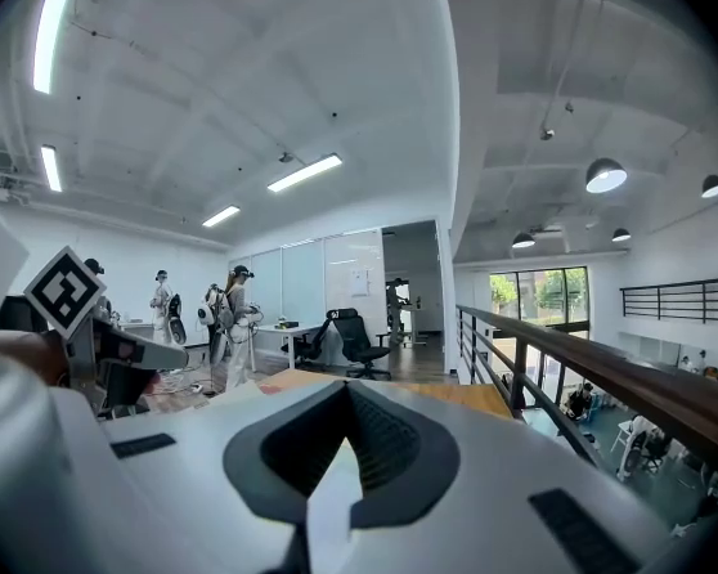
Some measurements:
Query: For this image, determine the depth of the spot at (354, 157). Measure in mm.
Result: 2911 millimetres.
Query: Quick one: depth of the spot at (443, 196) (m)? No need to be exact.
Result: 2.74 metres.
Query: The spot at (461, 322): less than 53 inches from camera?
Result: No.
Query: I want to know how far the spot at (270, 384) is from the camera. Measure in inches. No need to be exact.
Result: 31 inches.
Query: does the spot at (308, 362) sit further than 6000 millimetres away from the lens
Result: No.
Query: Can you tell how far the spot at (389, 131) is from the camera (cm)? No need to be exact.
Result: 241 centimetres.
